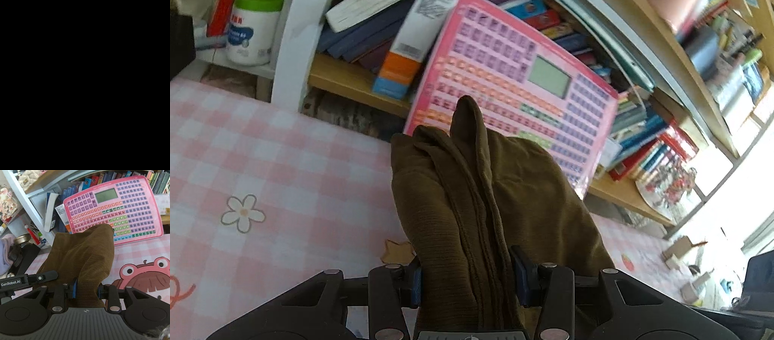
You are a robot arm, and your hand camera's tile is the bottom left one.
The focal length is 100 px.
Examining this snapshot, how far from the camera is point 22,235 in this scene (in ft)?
1.852

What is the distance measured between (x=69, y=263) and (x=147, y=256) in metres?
0.206

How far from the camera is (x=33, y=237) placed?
0.504 meters

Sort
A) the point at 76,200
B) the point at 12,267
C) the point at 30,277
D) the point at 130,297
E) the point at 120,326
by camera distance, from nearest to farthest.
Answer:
the point at 120,326, the point at 130,297, the point at 30,277, the point at 76,200, the point at 12,267

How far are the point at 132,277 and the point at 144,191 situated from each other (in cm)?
26.6

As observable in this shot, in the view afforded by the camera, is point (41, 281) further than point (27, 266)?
No

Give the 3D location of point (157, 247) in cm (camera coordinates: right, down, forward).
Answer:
(21.2, -2.4, 22.8)

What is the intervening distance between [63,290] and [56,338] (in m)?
0.049

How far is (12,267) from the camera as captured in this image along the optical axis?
1.542 feet

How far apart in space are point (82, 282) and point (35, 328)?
3.14 inches

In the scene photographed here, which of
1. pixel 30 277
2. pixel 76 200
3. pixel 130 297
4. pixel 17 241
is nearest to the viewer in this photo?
pixel 130 297

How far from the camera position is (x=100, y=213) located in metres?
0.297

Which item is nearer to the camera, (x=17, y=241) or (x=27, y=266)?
(x=27, y=266)

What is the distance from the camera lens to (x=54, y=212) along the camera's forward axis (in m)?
0.352

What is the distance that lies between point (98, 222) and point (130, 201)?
0.430 feet

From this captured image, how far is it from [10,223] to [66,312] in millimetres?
828

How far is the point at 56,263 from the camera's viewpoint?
171 millimetres

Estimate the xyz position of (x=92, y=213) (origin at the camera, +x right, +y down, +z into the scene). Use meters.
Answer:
(0.024, -0.140, 0.305)

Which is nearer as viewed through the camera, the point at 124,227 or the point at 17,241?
the point at 124,227

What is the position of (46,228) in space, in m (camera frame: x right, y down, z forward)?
(-0.165, -0.112, 0.380)

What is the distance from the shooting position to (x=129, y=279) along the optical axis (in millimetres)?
206

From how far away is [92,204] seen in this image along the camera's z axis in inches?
11.62

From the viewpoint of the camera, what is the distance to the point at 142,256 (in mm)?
235
